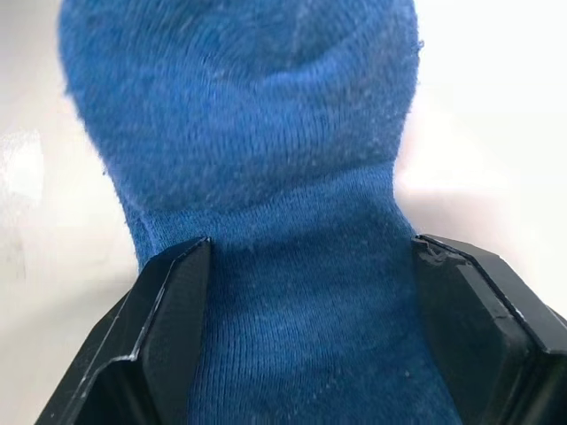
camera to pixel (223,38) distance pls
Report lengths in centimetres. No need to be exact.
roughly 8 cm
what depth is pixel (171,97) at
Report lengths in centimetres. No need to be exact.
roughly 8 cm
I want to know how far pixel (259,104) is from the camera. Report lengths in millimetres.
roughly 86 mm
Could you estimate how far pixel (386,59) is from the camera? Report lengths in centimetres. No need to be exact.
roughly 9 cm
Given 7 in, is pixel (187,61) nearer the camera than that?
yes
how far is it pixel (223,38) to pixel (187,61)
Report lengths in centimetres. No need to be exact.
roughly 1 cm
